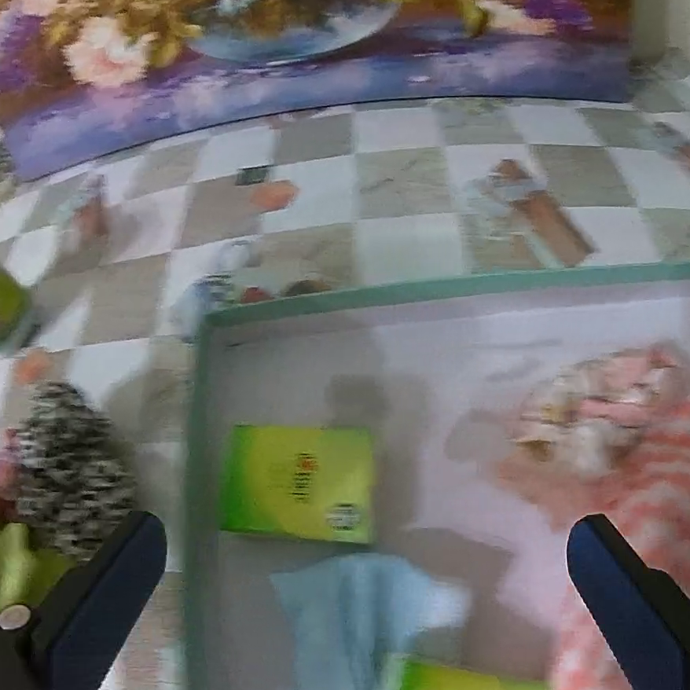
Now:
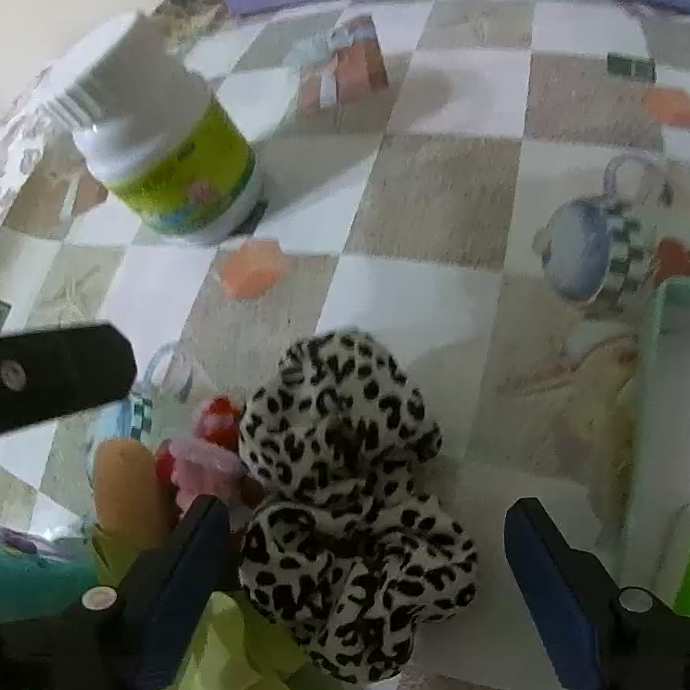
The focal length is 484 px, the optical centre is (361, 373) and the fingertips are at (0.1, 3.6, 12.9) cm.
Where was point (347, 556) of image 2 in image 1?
[63, 490]
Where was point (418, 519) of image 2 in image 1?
[103, 470]
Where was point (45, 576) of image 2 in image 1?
out of view
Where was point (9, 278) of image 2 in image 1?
out of view
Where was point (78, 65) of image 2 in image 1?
out of view
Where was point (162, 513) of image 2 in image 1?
out of view
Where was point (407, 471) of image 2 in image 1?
[98, 450]
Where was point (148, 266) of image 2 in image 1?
out of view
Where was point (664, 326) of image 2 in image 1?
[229, 341]
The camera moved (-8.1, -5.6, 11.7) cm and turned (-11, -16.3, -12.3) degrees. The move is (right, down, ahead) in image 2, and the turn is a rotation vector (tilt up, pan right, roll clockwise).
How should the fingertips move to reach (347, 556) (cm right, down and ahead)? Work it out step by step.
Same point in image 1: (63, 490)
Lens distortion: large, but it has little effect on this depth
Without the rotation = (63, 490) rotated by (11, 16.3, 12.3) degrees = (225, 344)
Disparity in y = 344 - 556 = -212 px
Pixels from centre = 344 - 373 = -29 px
Depth = (focal length * move down - pixels from centre * move ahead) / disparity = (484 * (-5.6) - (-29) * 11.7) / (-212) = (-2710.4 - (-339.3)) / (-212) = -2371.1 / (-212) = 11.2 cm
Right of the camera ≈ -0.3 cm
Down from the camera ≈ 4.5 cm
Offset = (right, down, depth) - fingertips = (-0.3, 4.5, 11.2) - (0.1, 3.6, 12.9) = (-0.4, 0.9, -1.7) cm
Between the fingers? yes
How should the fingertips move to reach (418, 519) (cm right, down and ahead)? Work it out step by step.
Same point in image 1: (103, 470)
Lens distortion: large, but it has little effect on this depth
Without the rotation = (103, 470) rotated by (11, 16.3, 12.3) degrees = (258, 334)
Disparity in y = 334 - 519 = -185 px
Pixels from centre = 334 - 373 = -39 px
Depth = (focal length * move down - pixels from centre * move ahead) / disparity = (484 * (-5.6) - (-39) * 11.7) / (-185) = (-2710.4 - (-456.3)) / (-185) = -2254.1 / (-185) = 12.2 cm
Right of the camera = (x - centre x) * depth / focal length = (418 - 361) * 12.2 / 484 = 1.4 cm
Down from the camera = (y - centre y) * depth / focal length = (519 - 373) * 12.2 / 484 = 3.7 cm
Offset = (right, down, depth) - fingertips = (1.4, 3.7, 12.2) - (0.1, 3.6, 12.9) = (1.3, 0.1, -0.7) cm
Between the fingers? yes
